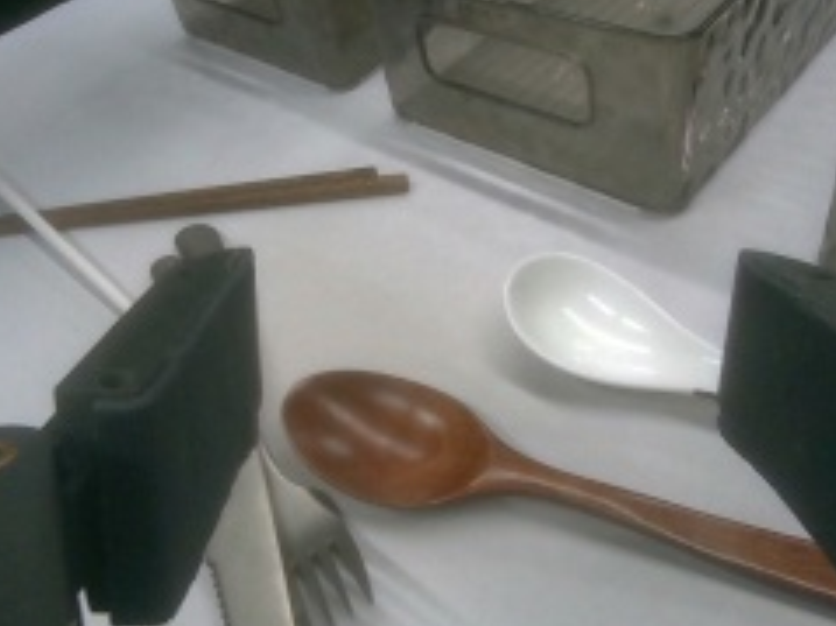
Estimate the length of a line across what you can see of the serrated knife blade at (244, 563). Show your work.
True size: about 1.9 cm
Opposite edges: (213, 570), (282, 556)
Size in the image = sqrt((282 - 213)^2 + (570 - 556)^2) = 70 px
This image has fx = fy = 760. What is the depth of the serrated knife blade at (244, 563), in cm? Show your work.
Depth = focal length * true size / size in the image = 760 * 1.9 / 70 = 20.6 cm
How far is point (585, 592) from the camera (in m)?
0.197
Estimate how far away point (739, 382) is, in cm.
9.7
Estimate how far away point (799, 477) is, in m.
0.086
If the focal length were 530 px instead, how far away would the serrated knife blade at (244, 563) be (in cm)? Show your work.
Depth = focal length * true size / size in the image = 530 * 1.9 / 70 = 14.4 cm
